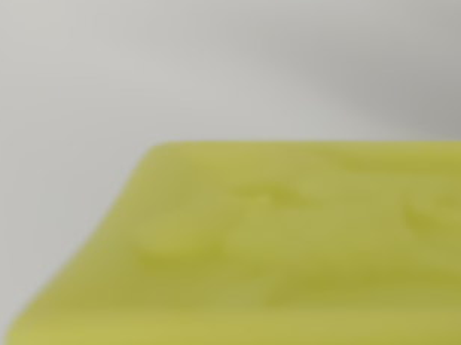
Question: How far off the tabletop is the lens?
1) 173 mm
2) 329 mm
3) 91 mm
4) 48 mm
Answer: 2

